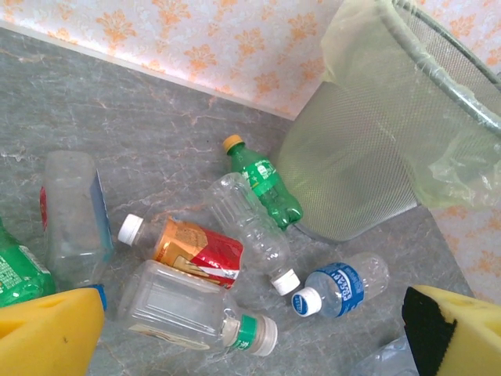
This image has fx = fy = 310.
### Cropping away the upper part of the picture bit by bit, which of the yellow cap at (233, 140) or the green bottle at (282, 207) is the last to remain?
the green bottle

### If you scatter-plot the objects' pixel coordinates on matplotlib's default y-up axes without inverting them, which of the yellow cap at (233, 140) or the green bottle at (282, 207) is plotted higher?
the green bottle

